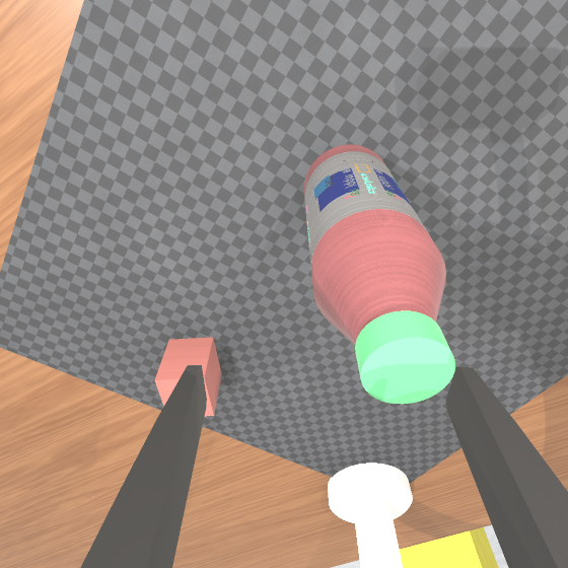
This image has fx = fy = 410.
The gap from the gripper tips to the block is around 0.235 meters.
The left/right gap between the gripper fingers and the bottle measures 0.022 meters right.
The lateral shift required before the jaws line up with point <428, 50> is 0.065 meters right.
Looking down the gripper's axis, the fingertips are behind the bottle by 0.050 meters.
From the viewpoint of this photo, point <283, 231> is 0.287 meters away.
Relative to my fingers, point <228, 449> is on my left.
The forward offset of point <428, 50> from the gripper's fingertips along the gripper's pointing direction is 0.184 meters.
